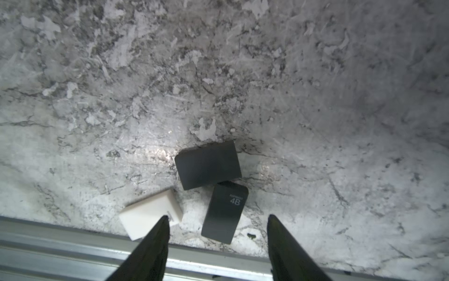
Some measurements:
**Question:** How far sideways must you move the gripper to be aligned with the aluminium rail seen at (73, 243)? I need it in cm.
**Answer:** 13.4 centimetres to the left

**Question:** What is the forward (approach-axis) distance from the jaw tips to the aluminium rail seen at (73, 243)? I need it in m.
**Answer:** roughly 0.024 metres

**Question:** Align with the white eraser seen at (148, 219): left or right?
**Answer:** left

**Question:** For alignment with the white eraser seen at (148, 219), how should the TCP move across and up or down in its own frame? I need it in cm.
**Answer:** 5.6 centimetres to the left, 2.2 centimetres down

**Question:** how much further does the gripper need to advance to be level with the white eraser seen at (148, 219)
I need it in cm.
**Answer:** roughly 2.1 centimetres

